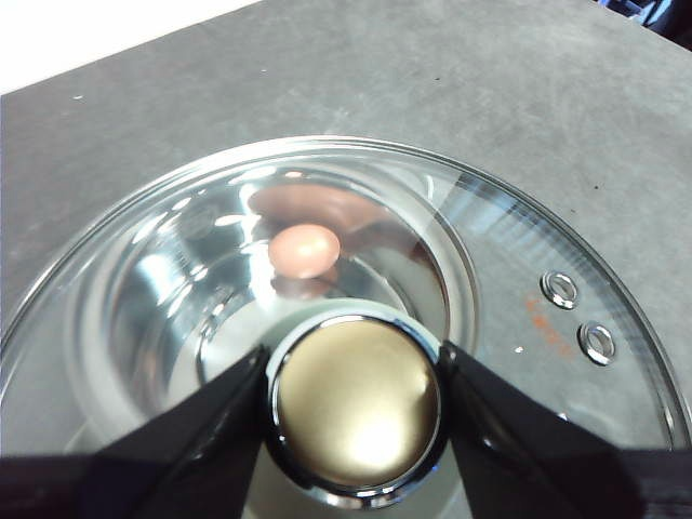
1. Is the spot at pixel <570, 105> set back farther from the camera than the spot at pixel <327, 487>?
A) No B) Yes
B
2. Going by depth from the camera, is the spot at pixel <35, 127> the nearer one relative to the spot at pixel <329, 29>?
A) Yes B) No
A
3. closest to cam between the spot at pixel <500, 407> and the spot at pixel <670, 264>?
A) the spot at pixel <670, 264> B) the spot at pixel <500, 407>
B
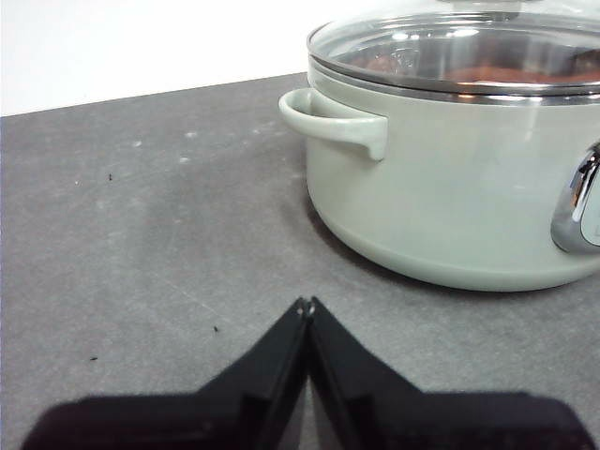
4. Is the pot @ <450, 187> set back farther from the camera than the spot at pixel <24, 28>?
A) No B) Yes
A
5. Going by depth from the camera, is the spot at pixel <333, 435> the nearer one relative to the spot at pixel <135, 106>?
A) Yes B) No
A
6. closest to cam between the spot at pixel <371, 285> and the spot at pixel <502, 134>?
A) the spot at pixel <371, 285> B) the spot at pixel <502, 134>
B
